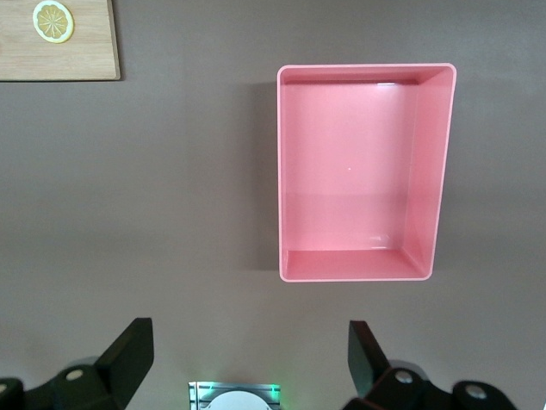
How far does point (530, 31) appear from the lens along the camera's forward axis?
0.509m

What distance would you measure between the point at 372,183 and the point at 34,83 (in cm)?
59.0

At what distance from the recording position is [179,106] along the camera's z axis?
55.3 cm

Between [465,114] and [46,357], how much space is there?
934mm

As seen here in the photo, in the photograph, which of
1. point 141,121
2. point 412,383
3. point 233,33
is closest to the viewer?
point 412,383

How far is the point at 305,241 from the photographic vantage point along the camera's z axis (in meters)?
0.612

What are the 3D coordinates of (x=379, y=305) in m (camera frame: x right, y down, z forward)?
(0.208, 0.196, 0.646)

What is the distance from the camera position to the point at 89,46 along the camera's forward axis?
1.702 ft

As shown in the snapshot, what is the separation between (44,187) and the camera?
595mm

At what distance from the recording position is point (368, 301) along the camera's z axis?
64.5 cm

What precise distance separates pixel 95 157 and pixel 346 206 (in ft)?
1.471

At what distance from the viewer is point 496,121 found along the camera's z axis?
547 millimetres

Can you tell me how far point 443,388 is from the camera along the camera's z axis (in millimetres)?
698

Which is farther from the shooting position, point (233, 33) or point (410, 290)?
point (410, 290)

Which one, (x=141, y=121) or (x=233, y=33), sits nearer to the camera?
(x=233, y=33)

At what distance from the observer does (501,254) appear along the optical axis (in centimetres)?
61.1

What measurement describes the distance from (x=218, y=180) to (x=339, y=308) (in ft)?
1.118

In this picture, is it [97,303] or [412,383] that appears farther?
[97,303]

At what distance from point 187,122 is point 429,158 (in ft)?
1.293

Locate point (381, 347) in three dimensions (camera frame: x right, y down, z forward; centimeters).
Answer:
(22.2, 29.1, 67.3)

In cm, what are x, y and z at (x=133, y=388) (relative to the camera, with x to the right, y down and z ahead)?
(-5.5, 7.2, 13.0)

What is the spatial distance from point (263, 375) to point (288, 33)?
65.5 cm

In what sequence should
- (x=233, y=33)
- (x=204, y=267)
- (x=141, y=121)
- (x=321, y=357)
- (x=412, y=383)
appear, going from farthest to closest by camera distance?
(x=321, y=357)
(x=204, y=267)
(x=141, y=121)
(x=233, y=33)
(x=412, y=383)
